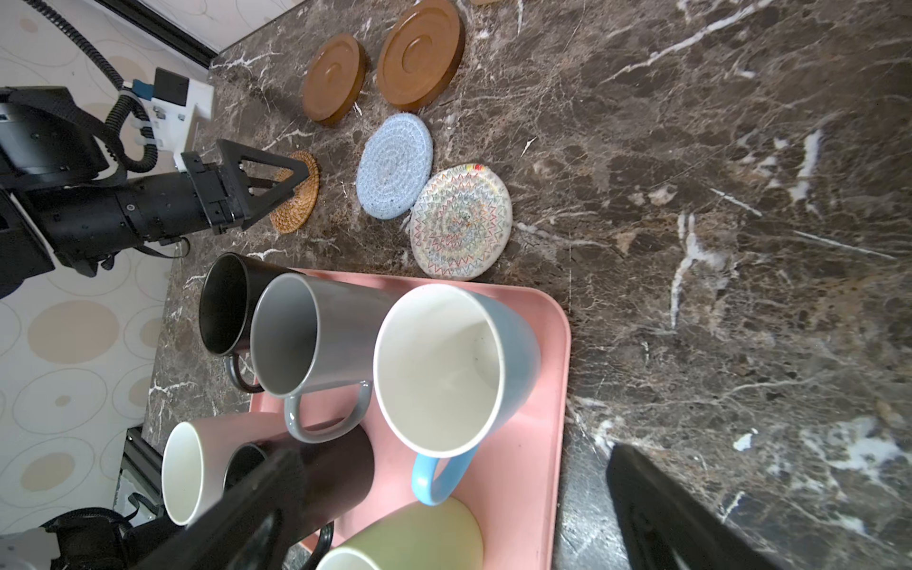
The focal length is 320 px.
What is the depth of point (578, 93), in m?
0.26
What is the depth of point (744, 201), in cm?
19.6
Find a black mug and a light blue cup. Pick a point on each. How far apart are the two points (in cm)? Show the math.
Black mug: pixel (245, 270), depth ≈ 27.7 cm
Light blue cup: pixel (448, 325), depth ≈ 21.7 cm
Offset across the image ≈ 18.1 cm
Depth offset = 27.7 - 21.7 = 6.0 cm
Total distance = sqrt(offset across the image^2 + depth offset^2) = sqrt(18.1^2 + 6.0^2) = 19.1 cm
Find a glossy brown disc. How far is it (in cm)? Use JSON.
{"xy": [337, 68], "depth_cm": 41.5}
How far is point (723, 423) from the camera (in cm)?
18.8
